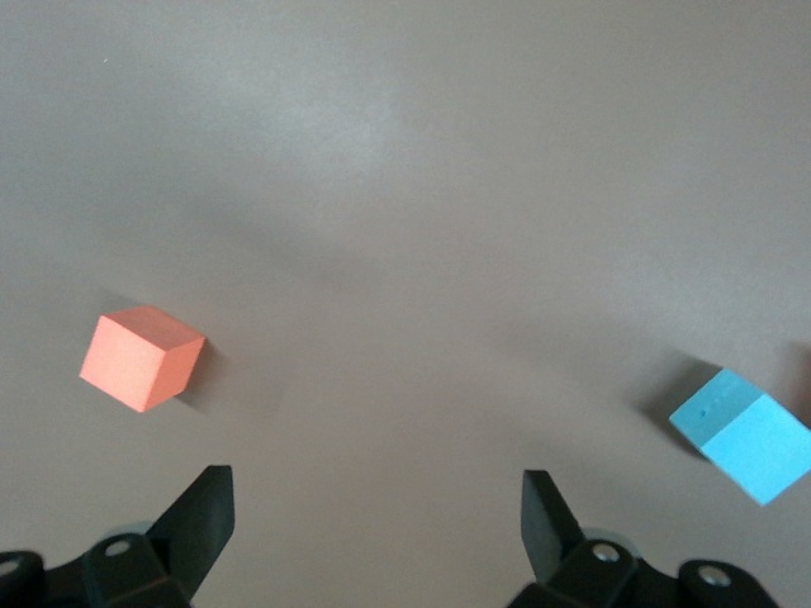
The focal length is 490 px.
Shove the orange block near (140, 359) away from the loose light blue block near (745, 435): does it go right or left in this picture?
(a) right
(b) left
(b)
If the orange block near (140, 359) rolls and bumps the loose light blue block near (745, 435), does the loose light blue block near (745, 435) get pushed right or left as the camera sees it?
(a) left
(b) right
(b)
